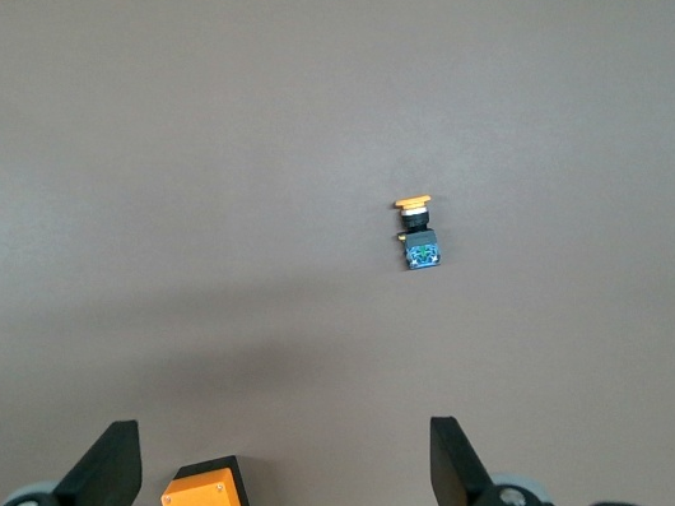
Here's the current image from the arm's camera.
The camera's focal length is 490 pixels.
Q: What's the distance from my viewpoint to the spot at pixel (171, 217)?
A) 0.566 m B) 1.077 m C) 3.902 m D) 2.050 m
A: A
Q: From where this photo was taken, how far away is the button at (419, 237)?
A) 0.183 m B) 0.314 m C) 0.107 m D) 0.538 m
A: D
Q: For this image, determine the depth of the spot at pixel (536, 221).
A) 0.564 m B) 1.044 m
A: A
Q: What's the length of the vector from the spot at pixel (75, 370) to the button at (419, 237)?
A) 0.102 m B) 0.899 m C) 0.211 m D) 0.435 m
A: D
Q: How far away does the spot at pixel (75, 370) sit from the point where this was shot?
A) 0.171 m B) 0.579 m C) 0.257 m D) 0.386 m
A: B
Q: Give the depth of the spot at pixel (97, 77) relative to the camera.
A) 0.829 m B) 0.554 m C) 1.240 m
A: B
